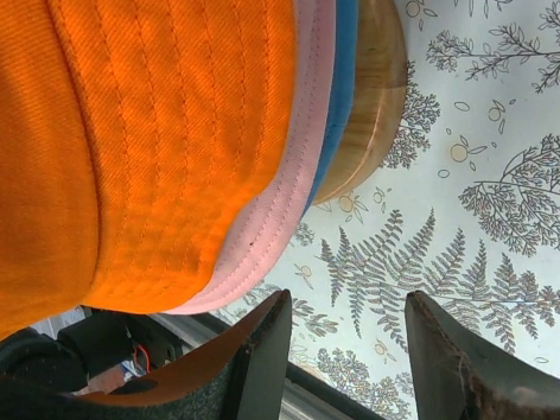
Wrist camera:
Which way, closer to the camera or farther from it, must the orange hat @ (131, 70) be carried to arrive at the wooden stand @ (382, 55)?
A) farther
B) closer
A) farther
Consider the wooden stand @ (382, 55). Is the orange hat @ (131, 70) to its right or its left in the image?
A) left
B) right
A) left
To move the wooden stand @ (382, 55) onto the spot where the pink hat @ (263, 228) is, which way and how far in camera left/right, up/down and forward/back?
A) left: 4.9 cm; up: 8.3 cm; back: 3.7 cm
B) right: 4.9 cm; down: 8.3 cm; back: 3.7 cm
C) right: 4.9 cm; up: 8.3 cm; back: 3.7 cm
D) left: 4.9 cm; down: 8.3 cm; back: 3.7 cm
D) left: 4.9 cm; down: 8.3 cm; back: 3.7 cm
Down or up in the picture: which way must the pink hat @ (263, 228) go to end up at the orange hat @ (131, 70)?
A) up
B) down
A) up
